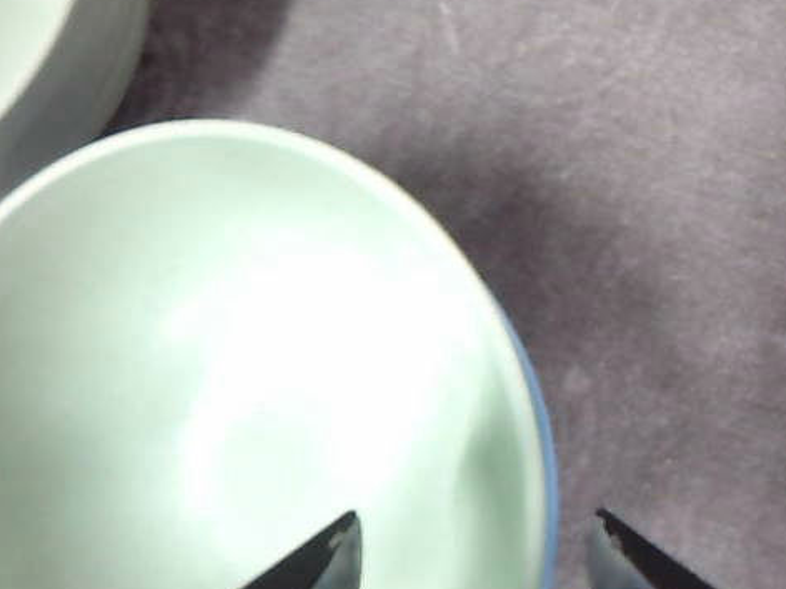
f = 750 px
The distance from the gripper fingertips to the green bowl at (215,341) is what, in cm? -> 9.3 cm
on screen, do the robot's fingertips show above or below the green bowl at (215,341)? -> below
